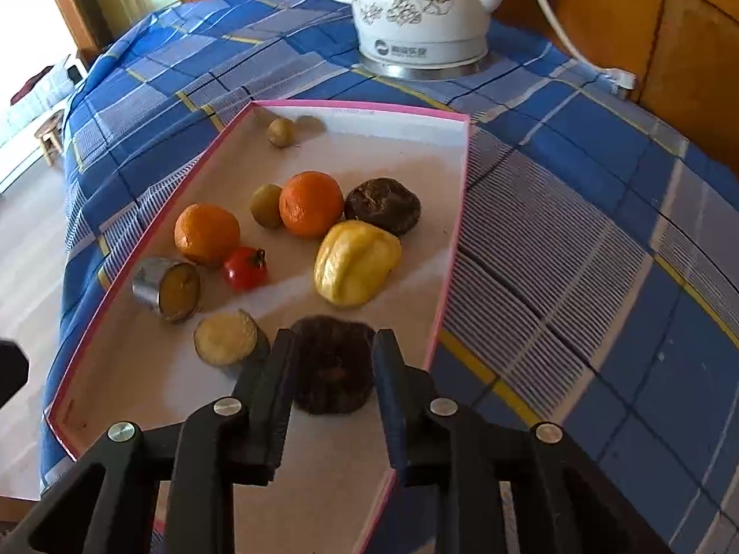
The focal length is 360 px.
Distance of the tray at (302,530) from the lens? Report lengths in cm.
It's about 12.6cm away.
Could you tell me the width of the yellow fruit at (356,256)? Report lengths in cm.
Somewhere near 3.7cm.
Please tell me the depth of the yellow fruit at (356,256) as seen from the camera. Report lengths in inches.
6.9in from the camera.
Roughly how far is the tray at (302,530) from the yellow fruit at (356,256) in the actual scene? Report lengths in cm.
Roughly 13.9cm in a straight line.
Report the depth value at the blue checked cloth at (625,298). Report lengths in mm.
It's 167mm away.
